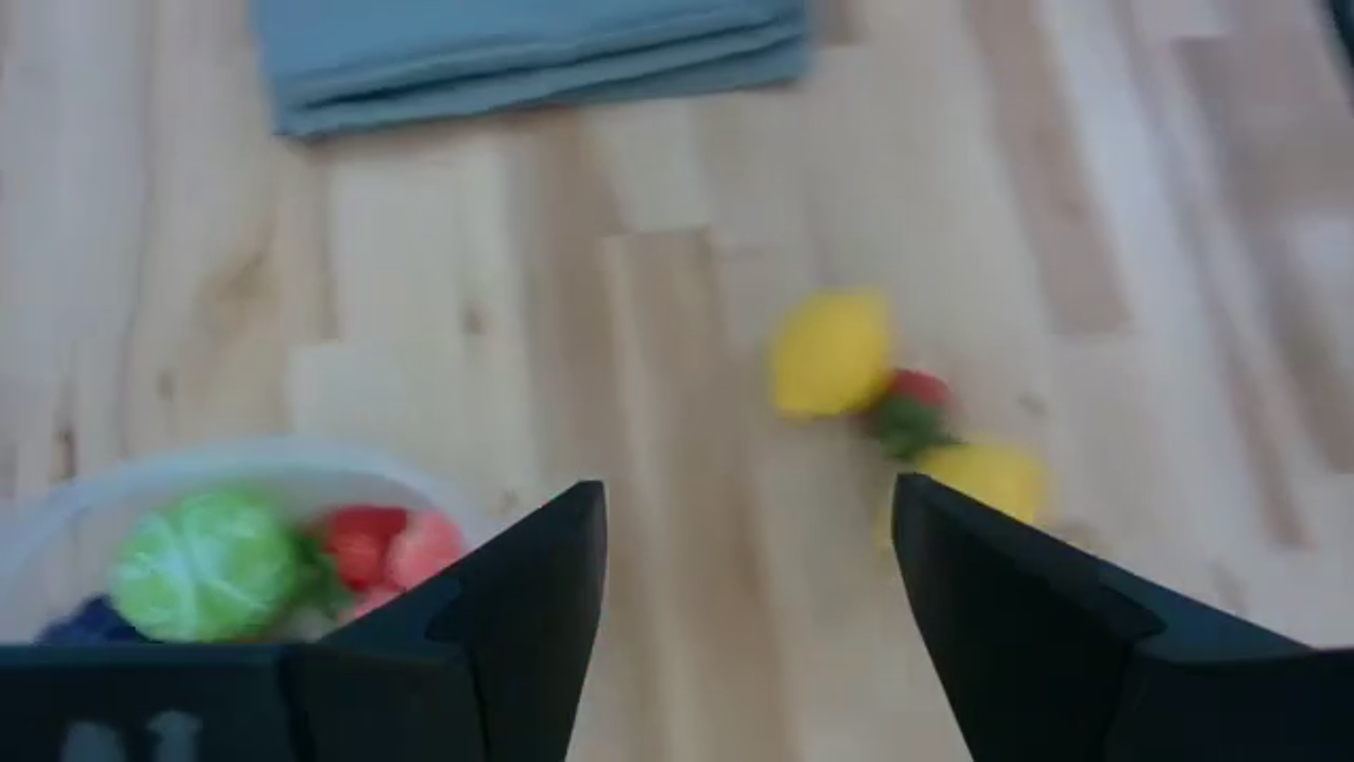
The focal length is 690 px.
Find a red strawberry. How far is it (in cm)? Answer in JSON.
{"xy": [360, 528], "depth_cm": 22.8}
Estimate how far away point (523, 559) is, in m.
0.076
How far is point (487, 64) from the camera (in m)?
0.289
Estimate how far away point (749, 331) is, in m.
0.284
